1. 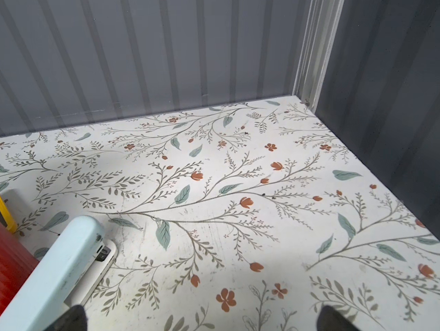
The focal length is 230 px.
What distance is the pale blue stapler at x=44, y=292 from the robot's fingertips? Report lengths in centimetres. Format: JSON {"result_cm": 13.6}
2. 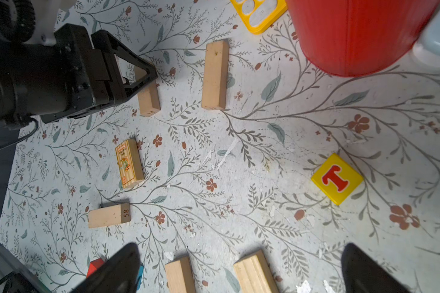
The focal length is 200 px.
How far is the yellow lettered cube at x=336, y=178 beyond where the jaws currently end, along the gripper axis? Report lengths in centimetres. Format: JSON {"result_cm": 7.1}
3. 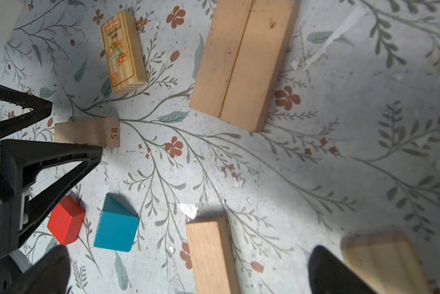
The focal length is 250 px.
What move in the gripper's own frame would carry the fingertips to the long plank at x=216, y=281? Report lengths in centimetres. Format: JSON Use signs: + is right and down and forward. {"right_cm": 1.8, "down_cm": 7.0, "forward_cm": 3.5}
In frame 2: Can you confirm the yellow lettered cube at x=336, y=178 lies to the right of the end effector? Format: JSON {"result": true}
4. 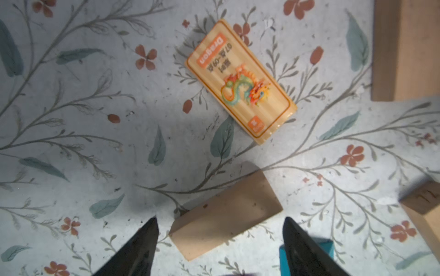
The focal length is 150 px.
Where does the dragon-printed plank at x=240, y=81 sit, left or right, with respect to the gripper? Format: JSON {"result": "right"}
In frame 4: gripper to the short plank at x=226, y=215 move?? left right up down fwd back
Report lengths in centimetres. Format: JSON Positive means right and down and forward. {"right_cm": 0.5, "down_cm": -0.1, "forward_cm": 0.8}
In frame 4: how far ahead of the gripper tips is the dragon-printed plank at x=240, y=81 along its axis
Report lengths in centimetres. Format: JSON {"result_cm": 2.6}
